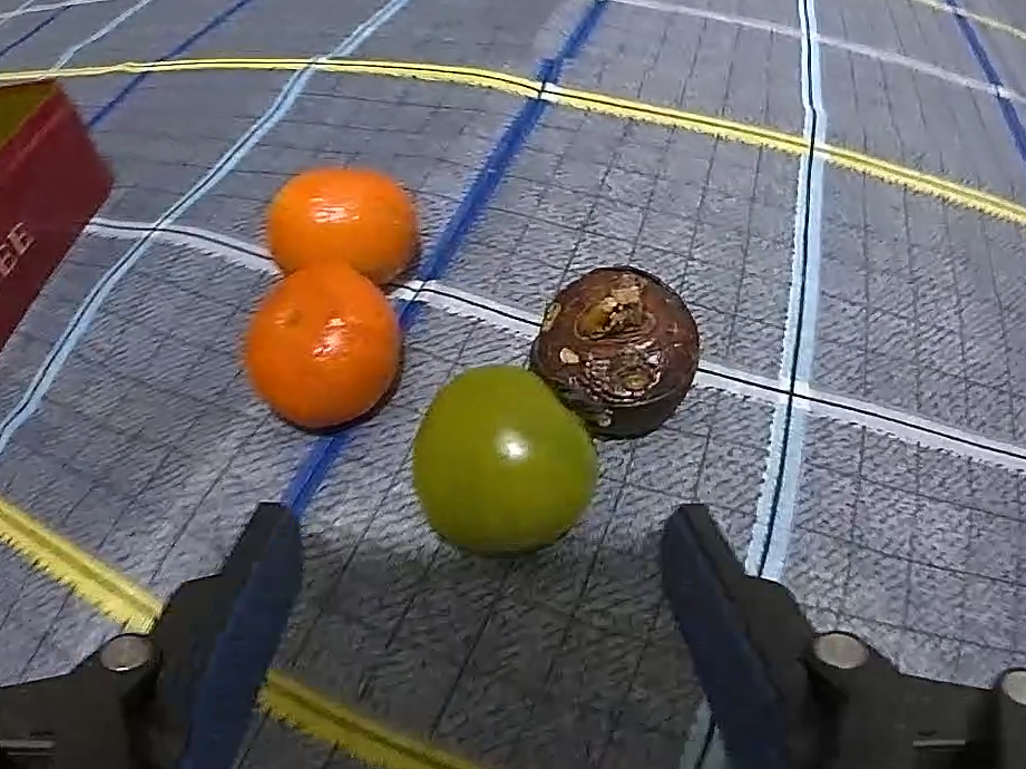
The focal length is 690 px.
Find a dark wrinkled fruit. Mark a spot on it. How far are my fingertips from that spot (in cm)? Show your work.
Where the fingertips would meet: at (477, 523), depth ≈ 12.9 cm
Dark wrinkled fruit: at (616, 348), depth ≈ 14.5 cm
Forward = object depth − fingertip depth = 14.5 − 12.9 = 1.6 cm
Right of the fingertips ≈ 3.0 cm
Down from the fingertips ≈ -3.4 cm
Straight-line distance = √(forward² + right² + down²) = √(1.6² + 3.0² + (-3.4)²) = 4.8 cm
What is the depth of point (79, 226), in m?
0.228
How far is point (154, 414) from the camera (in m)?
0.170
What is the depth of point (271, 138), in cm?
25.0
